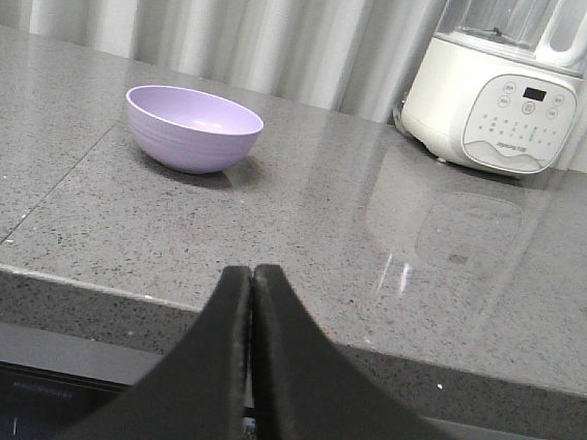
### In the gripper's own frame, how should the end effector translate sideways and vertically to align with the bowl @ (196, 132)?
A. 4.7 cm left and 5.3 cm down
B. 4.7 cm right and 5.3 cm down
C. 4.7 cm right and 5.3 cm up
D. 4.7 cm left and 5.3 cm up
A

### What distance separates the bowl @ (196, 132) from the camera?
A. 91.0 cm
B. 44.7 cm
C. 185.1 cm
B

